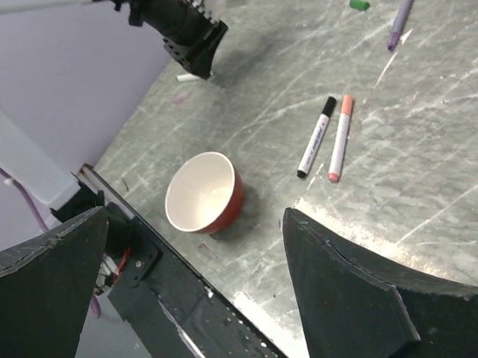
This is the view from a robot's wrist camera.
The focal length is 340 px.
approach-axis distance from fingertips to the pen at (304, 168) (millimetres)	208
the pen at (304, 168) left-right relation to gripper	right
